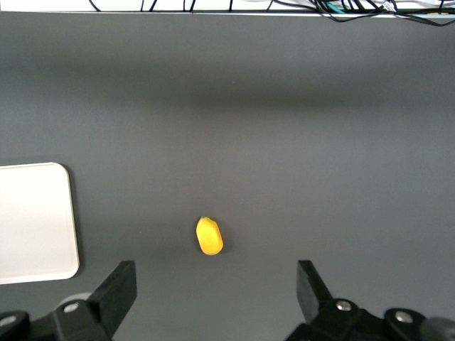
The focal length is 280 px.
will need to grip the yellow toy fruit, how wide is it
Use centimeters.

About 4.7 centimetres

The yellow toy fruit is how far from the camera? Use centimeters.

About 57.7 centimetres

